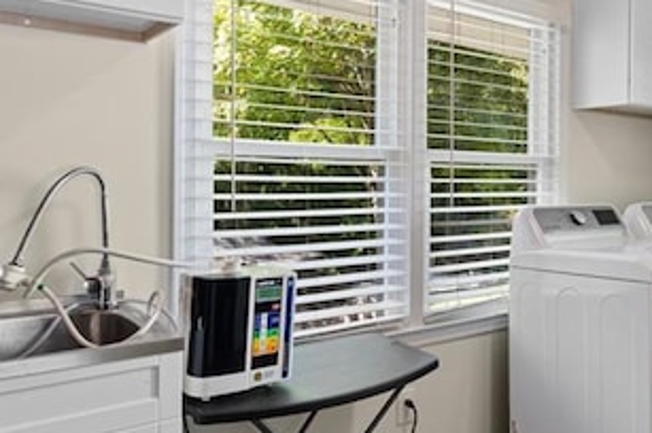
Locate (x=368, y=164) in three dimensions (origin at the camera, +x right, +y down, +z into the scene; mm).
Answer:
(173, -202, 2487)

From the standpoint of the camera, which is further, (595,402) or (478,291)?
(478,291)

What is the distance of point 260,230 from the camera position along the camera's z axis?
2235mm

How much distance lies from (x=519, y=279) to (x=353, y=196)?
2.59 feet

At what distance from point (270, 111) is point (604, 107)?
1655mm

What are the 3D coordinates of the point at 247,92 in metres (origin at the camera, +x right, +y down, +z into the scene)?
(-0.25, -0.42, 2.21)

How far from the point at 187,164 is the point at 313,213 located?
1.53 ft

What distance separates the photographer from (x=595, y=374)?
7.47 ft

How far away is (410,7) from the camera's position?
2.51 m

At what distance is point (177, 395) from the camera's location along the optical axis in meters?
1.53

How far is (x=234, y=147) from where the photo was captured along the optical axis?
85.4 inches

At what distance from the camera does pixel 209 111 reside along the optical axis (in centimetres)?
214

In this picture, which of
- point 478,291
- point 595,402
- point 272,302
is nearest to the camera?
point 272,302

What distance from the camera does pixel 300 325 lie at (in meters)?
2.34

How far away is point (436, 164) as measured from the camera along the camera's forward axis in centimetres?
265

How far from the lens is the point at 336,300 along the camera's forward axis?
2401 mm

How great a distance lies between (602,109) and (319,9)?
61.2 inches

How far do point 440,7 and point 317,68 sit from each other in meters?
0.66

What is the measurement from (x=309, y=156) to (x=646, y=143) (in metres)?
2.16

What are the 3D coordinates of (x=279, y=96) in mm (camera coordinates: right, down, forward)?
(-149, -416, 2266)

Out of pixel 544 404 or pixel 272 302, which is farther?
pixel 544 404

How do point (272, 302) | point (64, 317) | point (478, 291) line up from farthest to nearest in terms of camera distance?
point (478, 291), point (272, 302), point (64, 317)

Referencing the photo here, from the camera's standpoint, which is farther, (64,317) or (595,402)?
(595,402)
